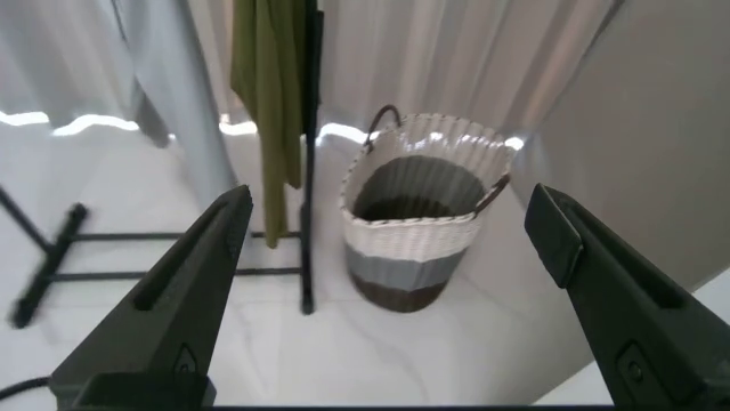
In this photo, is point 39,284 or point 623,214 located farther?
point 623,214

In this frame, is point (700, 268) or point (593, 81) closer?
point (700, 268)

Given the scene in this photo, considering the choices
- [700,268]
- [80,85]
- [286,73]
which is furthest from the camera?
[80,85]

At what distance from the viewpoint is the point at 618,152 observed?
1157 millimetres

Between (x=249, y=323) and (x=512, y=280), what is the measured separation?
0.851m

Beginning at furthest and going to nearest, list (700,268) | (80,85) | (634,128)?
(80,85), (634,128), (700,268)

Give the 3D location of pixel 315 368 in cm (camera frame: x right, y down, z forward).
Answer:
(-12.7, 42.6, 95.7)

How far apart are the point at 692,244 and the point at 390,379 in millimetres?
854

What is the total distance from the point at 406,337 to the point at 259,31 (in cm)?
85.9

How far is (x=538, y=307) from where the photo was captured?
3.866 ft

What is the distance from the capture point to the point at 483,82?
4.971 ft

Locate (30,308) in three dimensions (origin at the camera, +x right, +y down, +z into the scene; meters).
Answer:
(-0.862, 0.269, 0.933)

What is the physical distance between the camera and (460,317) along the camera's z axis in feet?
3.654

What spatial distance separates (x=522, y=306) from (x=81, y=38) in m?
1.745

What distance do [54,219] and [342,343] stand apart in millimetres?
992

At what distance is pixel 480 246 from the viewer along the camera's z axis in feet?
4.347

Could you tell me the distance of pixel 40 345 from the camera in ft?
2.938

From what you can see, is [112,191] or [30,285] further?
[112,191]

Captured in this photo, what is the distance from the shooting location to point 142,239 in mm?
1142

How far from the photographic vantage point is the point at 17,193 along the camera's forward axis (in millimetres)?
1194

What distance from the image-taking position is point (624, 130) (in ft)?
3.750

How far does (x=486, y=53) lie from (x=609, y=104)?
1.555 feet

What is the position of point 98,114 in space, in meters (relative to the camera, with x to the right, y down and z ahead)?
(-1.093, -0.370, 1.494)
